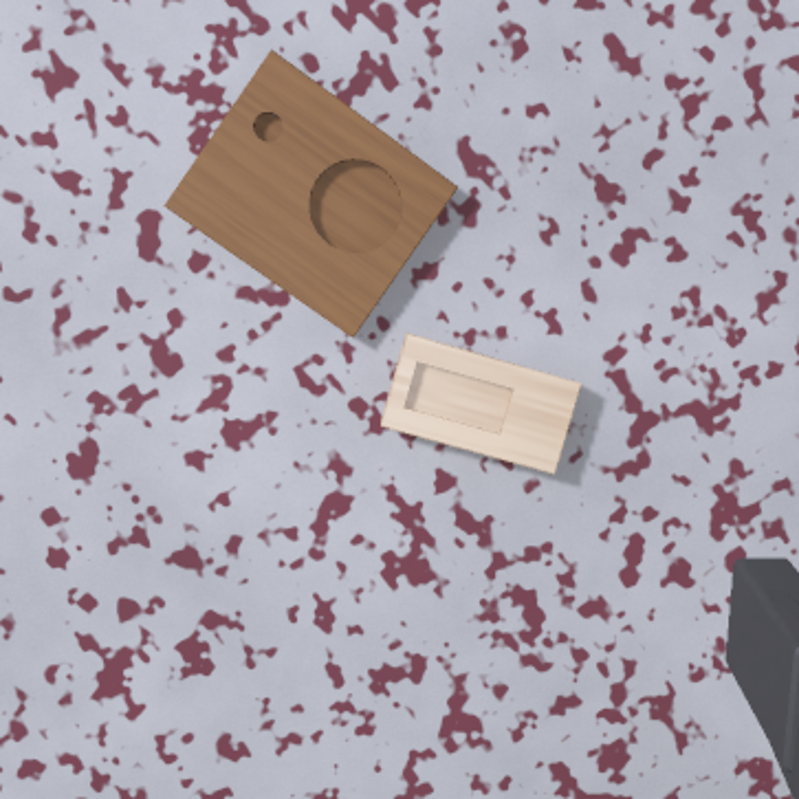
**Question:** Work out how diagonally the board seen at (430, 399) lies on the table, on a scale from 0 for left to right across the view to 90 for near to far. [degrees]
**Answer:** 16 degrees

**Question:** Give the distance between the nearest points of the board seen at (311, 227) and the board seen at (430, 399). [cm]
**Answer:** 1.4 centimetres

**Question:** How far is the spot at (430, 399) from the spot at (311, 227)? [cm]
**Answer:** 7.0 centimetres

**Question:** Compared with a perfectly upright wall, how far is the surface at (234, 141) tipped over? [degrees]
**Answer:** 90 degrees

